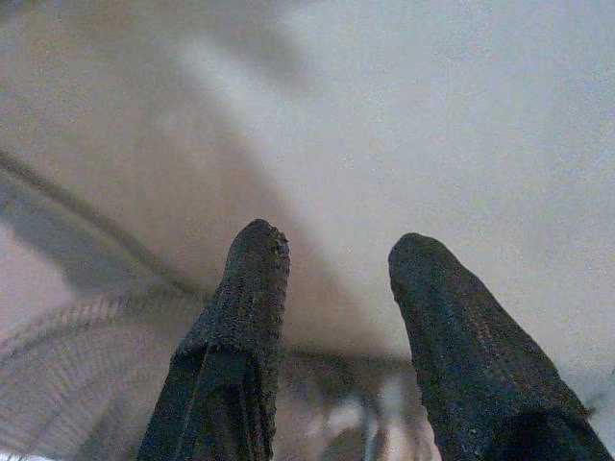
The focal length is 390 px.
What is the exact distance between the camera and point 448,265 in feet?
0.265

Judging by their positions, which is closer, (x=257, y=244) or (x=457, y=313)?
(x=457, y=313)

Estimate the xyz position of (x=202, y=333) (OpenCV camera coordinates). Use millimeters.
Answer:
(-19, 17, 67)

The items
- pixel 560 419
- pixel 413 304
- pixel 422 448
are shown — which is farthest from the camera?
pixel 422 448

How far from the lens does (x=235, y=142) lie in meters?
0.298

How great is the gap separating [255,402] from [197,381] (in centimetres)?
1.0

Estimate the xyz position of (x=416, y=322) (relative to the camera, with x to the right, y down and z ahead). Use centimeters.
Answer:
(2.2, 1.9, 8.1)

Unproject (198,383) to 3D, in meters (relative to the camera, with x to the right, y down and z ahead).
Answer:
(-0.017, 0.023, 0.060)

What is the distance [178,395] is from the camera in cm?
6.0

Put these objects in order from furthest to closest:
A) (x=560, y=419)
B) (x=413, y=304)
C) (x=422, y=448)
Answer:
(x=422, y=448) > (x=413, y=304) > (x=560, y=419)

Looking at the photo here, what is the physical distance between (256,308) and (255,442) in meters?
0.022

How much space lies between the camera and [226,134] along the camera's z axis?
0.962 feet

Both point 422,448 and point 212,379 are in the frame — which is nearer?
point 212,379

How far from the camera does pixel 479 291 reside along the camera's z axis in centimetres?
7.3

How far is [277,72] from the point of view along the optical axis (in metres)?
0.234

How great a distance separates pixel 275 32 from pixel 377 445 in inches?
25.63

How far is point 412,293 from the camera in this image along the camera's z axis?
8.4 cm

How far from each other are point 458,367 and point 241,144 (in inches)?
10.35

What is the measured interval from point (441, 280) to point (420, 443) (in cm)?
67.2

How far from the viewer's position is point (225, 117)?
0.913 feet

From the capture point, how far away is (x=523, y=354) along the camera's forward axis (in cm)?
6.1
